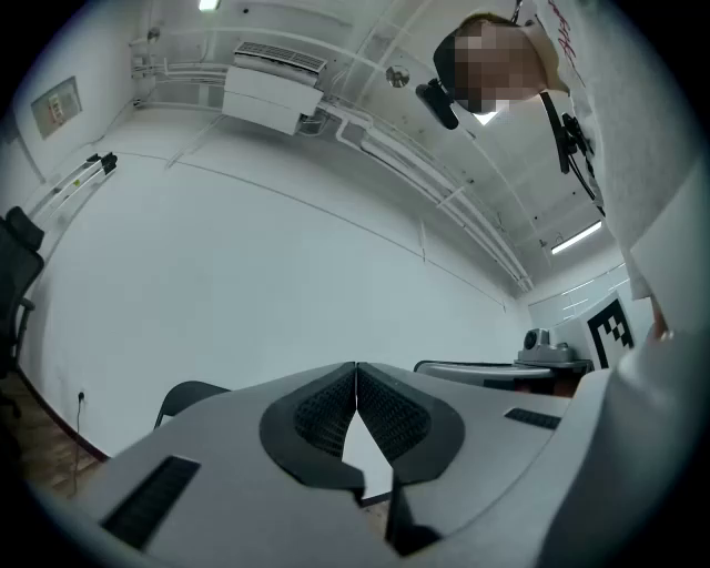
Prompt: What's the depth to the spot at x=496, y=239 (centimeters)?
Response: 206.0 cm

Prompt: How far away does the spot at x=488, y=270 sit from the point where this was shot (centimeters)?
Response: 281.4 cm

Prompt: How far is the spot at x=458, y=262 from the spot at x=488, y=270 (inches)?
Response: 51.8 in

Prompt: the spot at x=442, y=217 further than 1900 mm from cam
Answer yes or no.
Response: yes

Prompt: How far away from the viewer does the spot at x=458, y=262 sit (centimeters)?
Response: 219.3 cm

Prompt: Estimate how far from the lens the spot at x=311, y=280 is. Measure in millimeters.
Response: 1065 mm

